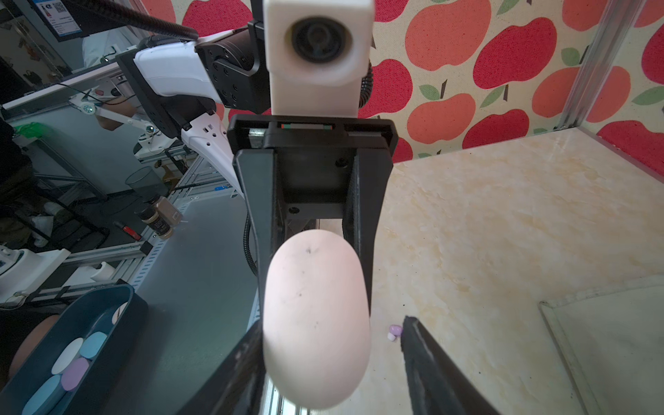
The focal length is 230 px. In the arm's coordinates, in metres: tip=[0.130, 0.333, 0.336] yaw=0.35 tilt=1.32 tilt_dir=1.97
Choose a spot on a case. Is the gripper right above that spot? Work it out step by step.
Case: at (316, 324)
Spot straight below the gripper: (335, 332)
Error right in the picture ≈ -0.002 m
Error up in the picture ≈ -0.006 m, after correcting for the viewing angle (in raw pixels, the point is above the landing spot)
Picture right, in the arm's axes = (cos(yaw), sin(yaw)) = (cos(0.35), sin(0.35)) = (0.939, 0.343)
Picture up, in the arm's axes = (-sin(yaw), cos(yaw)) = (-0.343, 0.939)
Move = error right * picture right + error up * picture up = -0.002 * (0.939, 0.343) + (-0.006) * (-0.343, 0.939) = (0.000, -0.006) m
New position = tip + move = (0.130, 0.333) + (0.000, -0.006) = (0.130, 0.327) m
Distance to move = sqrt(0.000^2 + (-0.006)^2) = 0.006 m
Lined up (within 0.02 m)? 0.006 < 0.02, so yes
